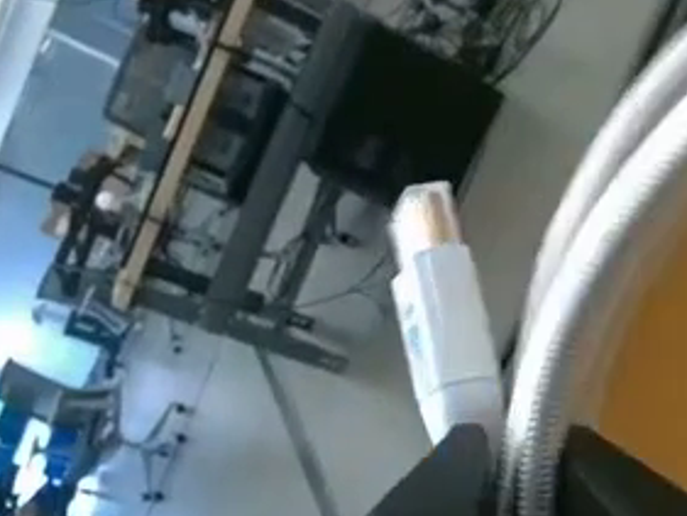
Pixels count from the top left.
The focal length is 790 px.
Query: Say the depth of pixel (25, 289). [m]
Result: 4.07
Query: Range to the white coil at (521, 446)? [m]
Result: 0.09
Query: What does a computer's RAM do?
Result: Temporarily holds data in use
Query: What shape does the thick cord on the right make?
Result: A curved loop
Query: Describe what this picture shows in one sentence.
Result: A tilted close-up view shows a cable with a clear-tipped plug in front of dark gripper fingers, with desks, chairs and wires in a room behind.
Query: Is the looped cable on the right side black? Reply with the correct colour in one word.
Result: White
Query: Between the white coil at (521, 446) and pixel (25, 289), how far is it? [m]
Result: 4.27
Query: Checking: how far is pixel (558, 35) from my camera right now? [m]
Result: 2.28
